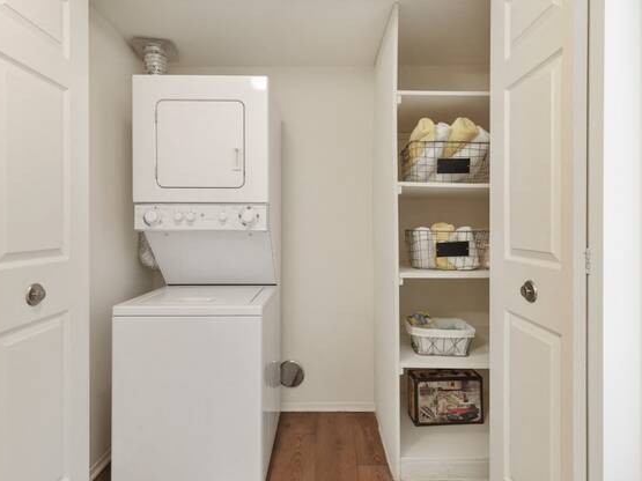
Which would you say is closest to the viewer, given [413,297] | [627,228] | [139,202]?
[627,228]

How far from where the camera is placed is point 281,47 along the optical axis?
7.75 feet

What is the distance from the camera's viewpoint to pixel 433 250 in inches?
78.5

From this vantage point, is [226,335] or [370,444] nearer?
[226,335]

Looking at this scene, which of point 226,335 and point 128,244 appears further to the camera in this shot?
point 128,244

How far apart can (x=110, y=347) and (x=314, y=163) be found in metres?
1.55

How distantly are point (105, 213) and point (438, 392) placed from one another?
194 cm

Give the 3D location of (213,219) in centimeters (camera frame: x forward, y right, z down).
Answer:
(206, -53, -11)

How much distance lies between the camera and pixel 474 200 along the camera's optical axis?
2.56 meters

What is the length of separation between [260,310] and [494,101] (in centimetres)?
122

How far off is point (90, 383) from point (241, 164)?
1249 millimetres

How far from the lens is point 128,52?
2.33 meters

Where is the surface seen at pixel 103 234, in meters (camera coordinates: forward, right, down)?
(2.05, -1.06, -0.03)

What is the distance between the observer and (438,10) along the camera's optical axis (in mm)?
1972

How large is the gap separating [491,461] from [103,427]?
5.83 ft

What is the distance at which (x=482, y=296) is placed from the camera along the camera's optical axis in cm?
258

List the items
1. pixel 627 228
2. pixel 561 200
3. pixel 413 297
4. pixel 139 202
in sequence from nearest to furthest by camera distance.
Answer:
pixel 627 228, pixel 561 200, pixel 139 202, pixel 413 297

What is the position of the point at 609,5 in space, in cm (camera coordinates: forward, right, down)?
(91, 63, -52)

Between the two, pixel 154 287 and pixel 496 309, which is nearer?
pixel 496 309

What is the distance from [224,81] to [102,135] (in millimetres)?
658

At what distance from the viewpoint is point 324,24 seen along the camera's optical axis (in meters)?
2.10

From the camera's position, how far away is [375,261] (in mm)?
2532

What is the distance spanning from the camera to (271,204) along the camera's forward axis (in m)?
2.17
